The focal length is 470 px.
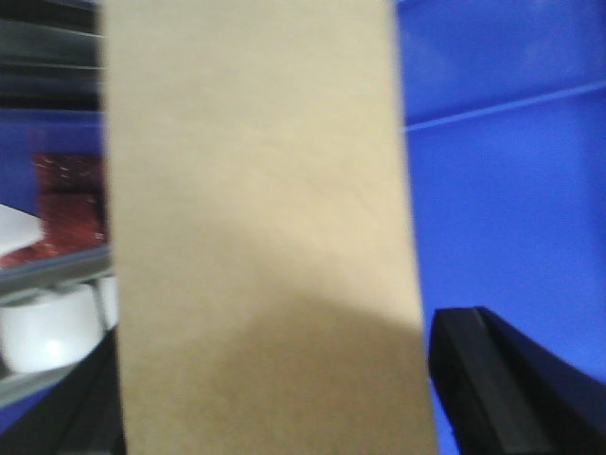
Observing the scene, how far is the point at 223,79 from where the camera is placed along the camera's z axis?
8.3cm

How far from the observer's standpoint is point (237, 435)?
0.08m

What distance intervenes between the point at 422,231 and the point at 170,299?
0.795 ft

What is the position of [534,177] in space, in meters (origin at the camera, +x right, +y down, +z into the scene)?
(0.119, -0.018, 0.243)

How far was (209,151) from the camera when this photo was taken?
82mm

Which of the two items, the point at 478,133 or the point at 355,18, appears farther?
the point at 478,133

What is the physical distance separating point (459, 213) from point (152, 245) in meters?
0.22

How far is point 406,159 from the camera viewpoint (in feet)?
0.97

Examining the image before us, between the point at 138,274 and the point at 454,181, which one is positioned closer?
the point at 138,274

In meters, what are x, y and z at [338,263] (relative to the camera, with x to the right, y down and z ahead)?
(0.006, 0.009, 0.083)

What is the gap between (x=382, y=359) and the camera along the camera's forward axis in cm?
8.3

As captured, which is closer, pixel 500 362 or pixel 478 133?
pixel 500 362

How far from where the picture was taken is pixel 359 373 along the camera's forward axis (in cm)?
8.2

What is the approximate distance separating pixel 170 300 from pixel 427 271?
0.25 meters

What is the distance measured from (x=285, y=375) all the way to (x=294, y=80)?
5.2 cm

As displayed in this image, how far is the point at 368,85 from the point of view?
87 millimetres

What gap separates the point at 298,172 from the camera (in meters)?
0.08

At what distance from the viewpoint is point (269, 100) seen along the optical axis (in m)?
0.08

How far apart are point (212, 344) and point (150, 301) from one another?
0.50 inches

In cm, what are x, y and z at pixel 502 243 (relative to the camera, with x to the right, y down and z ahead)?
(10.7, 1.6, 25.3)

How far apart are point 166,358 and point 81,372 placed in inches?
0.61
